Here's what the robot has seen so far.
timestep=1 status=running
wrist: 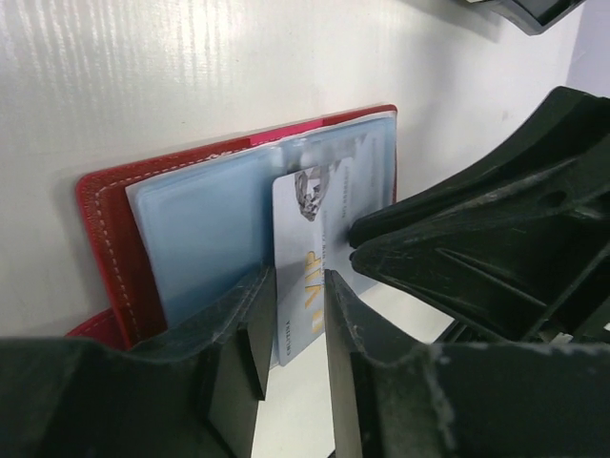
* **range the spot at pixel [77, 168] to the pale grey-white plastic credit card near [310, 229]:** 8.9 centimetres
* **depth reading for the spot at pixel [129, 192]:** 10.3 centimetres
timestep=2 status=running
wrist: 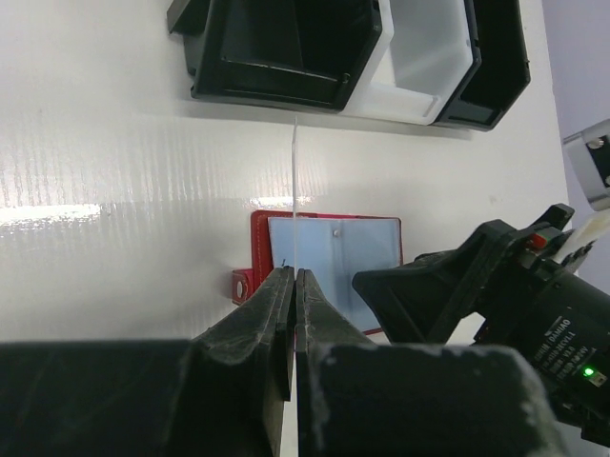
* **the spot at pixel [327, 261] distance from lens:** 29.9 centimetres
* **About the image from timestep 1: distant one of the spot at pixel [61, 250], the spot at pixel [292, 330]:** the spot at pixel [292, 330]
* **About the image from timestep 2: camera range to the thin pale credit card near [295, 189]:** 29.1 centimetres
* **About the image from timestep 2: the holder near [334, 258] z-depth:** 30.4 centimetres
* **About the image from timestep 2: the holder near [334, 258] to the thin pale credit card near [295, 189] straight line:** 6.4 centimetres
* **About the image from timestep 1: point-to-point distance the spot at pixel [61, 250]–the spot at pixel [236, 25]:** 8.6 centimetres
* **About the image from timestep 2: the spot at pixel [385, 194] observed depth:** 35.6 centimetres
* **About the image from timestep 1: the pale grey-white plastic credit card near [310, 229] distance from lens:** 15.9 centimetres
